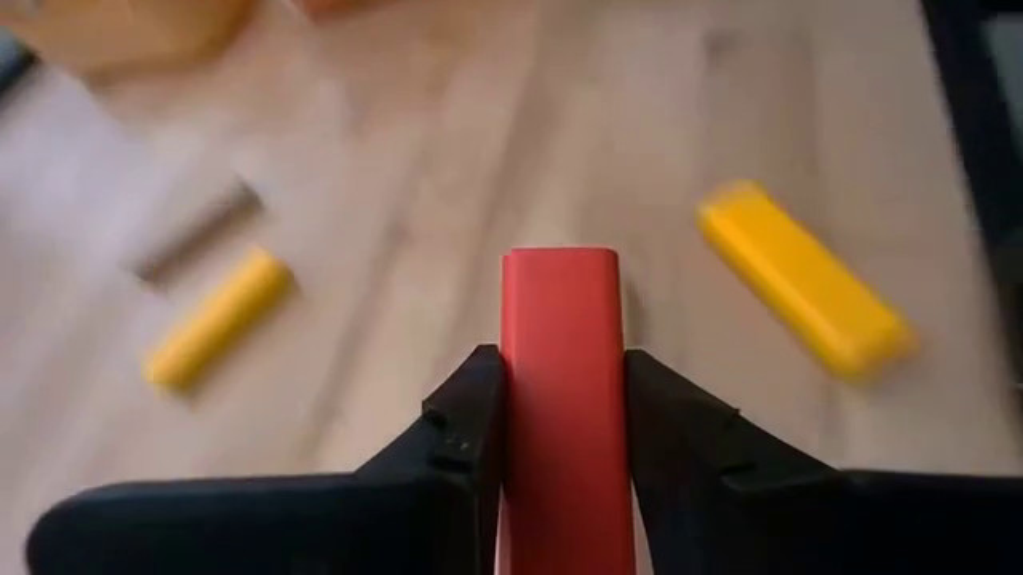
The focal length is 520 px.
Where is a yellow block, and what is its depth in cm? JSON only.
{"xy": [851, 328], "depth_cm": 16.5}
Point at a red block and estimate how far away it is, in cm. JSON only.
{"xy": [566, 529], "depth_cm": 9.0}
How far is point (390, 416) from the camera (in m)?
0.21
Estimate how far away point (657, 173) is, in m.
0.25
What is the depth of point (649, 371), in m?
0.10
